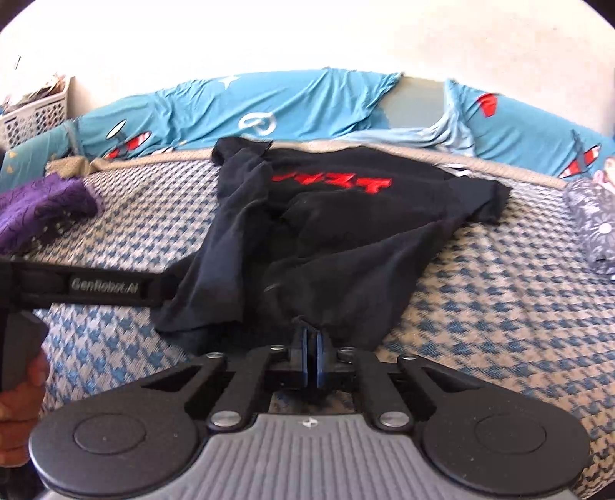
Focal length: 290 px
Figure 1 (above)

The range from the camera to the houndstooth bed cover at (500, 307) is 20.6cm.
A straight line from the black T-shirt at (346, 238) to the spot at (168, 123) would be 52.6cm long.
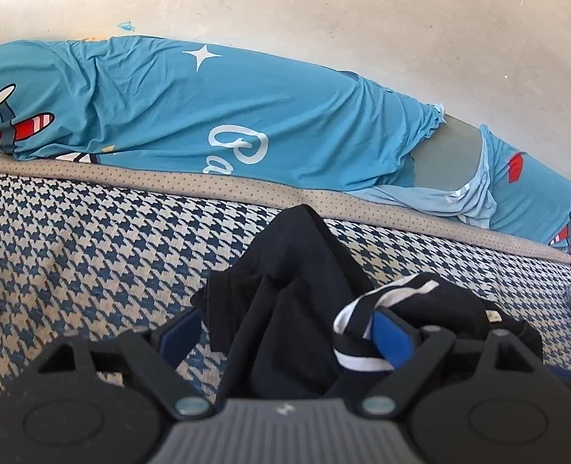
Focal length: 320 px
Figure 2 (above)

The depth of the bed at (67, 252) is 25.8cm.
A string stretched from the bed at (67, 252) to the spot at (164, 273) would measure 10.7cm.
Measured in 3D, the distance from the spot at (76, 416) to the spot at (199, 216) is 31.1cm.
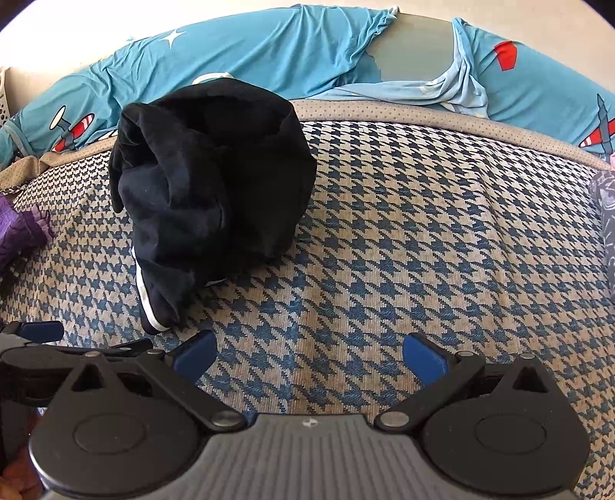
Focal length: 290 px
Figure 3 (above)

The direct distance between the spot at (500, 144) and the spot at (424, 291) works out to 30.8cm.
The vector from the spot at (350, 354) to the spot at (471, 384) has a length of 13.1cm.
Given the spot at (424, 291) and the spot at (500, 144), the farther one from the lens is the spot at (500, 144).
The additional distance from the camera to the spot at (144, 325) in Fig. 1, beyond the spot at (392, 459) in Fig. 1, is 15.9cm.
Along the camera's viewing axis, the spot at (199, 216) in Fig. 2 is 34.9cm out.
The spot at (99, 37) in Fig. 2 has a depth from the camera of 36.0cm.
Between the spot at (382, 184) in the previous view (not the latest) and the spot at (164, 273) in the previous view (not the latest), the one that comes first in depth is the spot at (164, 273) in the previous view (not the latest).
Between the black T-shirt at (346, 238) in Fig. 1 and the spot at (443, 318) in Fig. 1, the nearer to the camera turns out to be the spot at (443, 318) in Fig. 1.
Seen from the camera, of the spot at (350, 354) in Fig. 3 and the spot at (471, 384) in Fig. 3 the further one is the spot at (350, 354) in Fig. 3.
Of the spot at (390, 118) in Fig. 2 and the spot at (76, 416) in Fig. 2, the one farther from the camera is the spot at (390, 118) in Fig. 2.
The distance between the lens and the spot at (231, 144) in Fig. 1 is 43.1cm.
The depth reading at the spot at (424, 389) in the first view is 6.7cm.
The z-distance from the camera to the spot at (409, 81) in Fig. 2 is 44.9cm.
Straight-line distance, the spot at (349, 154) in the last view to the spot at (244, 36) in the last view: 25.7cm.
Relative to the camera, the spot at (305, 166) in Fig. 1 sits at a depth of 41.9cm.
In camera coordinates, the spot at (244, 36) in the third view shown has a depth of 32.0cm.
